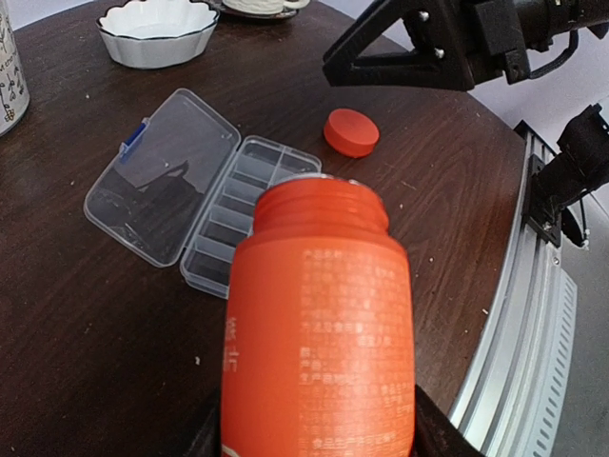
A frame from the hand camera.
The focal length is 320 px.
| further back: point column 508, row 152 or point column 132, row 270 | Point column 508, row 152. |
| point column 91, row 283 depth estimate | 165 mm. |
| farther object (point column 422, row 367 | point column 236, row 428) | Point column 422, row 367. |
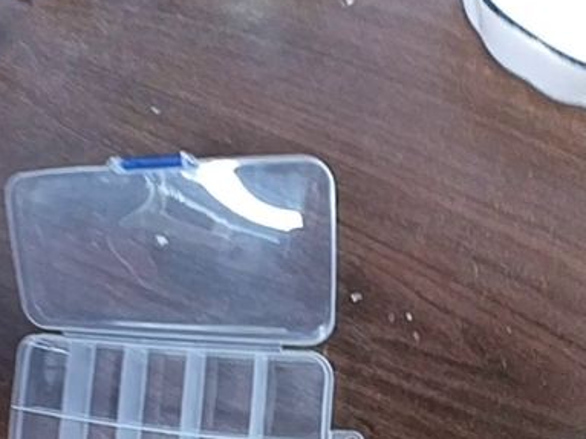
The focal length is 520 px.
| further back: point column 55, row 58 or point column 501, row 360 | Point column 55, row 58. |
| point column 450, row 308 depth estimate | 191 mm. |
| farther object (point column 530, row 309 | point column 109, row 133) | Point column 109, row 133. |
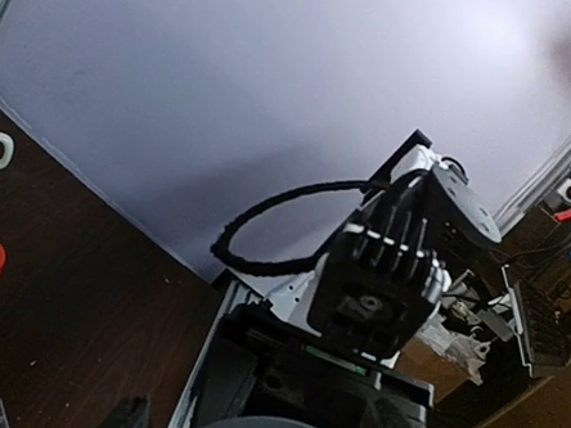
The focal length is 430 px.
| further back: point column 517, row 372 or point column 4, row 292 | Point column 517, row 372. |
| point column 138, row 374 depth estimate | 532 mm. |
| farther object (point column 351, row 149 | point column 529, row 427) | Point column 529, row 427. |
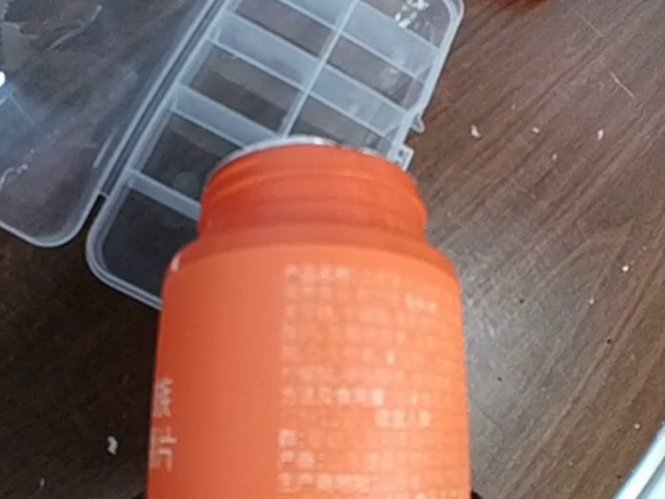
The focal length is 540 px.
| further back: point column 627, row 396 or point column 101, row 467 | Point column 627, row 396. |
| point column 584, row 404 depth estimate | 184 mm. |
| farther object (point column 133, row 98 | point column 238, row 179) | Point column 133, row 98. |
